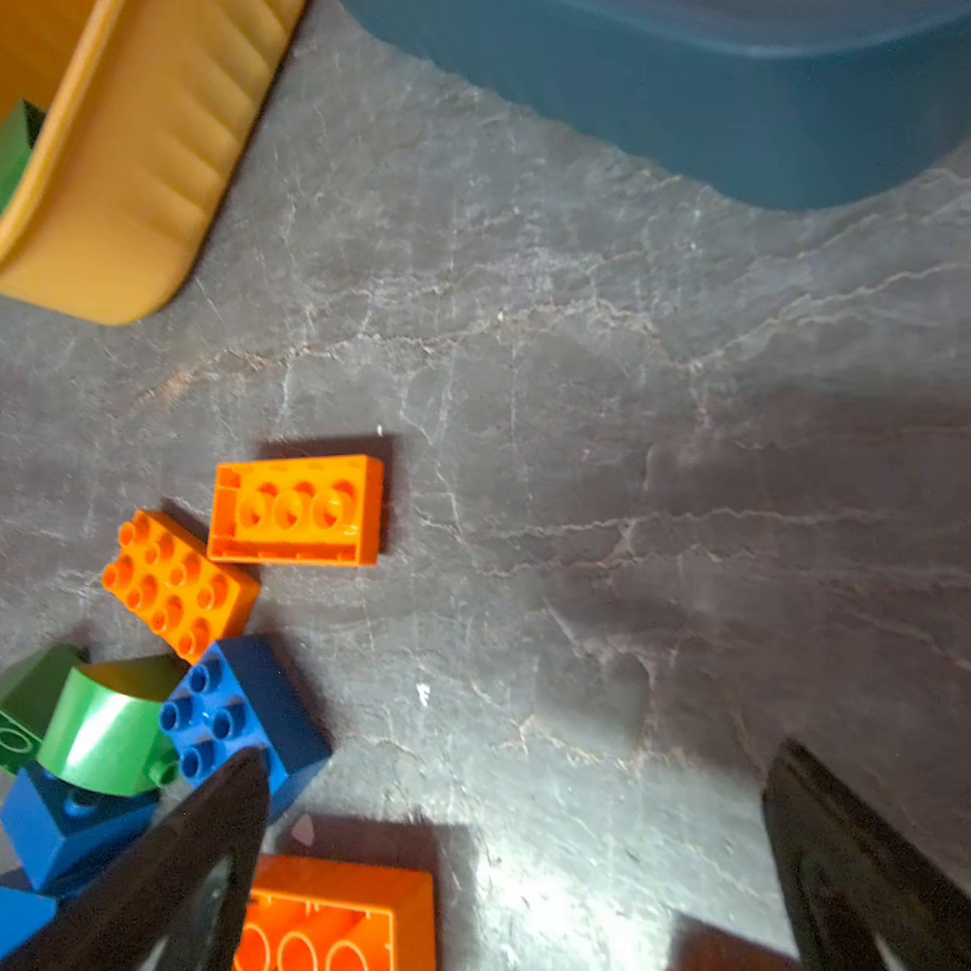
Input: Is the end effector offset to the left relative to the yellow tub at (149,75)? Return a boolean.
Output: False
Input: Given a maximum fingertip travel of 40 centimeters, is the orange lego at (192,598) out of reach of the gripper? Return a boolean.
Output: False
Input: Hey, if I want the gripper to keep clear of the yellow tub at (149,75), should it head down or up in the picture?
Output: down
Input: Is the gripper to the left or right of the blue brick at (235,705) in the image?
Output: right
